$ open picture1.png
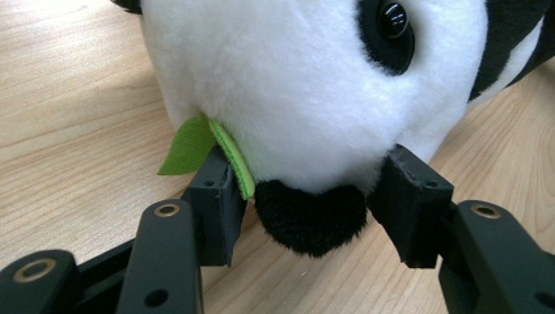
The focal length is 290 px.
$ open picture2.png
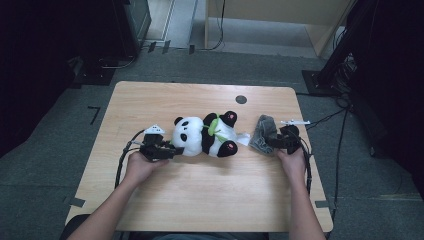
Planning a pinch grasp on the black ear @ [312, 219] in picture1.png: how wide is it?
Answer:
Roughly 0.8 inches
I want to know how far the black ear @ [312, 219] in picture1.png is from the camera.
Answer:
Roughly 3.6 inches
